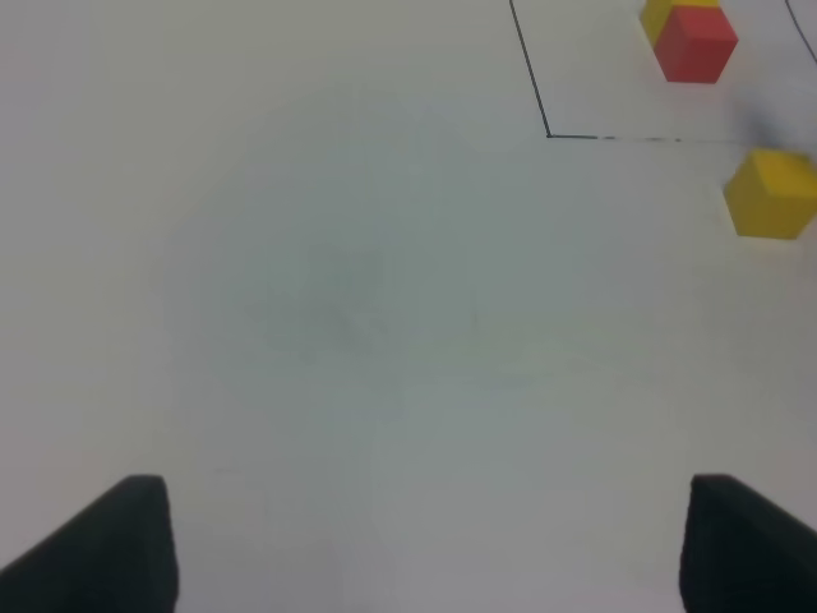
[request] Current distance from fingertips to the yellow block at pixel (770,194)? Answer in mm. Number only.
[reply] 426
